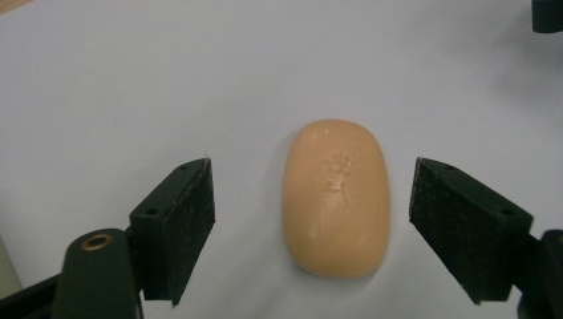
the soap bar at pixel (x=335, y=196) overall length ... 8.8 cm
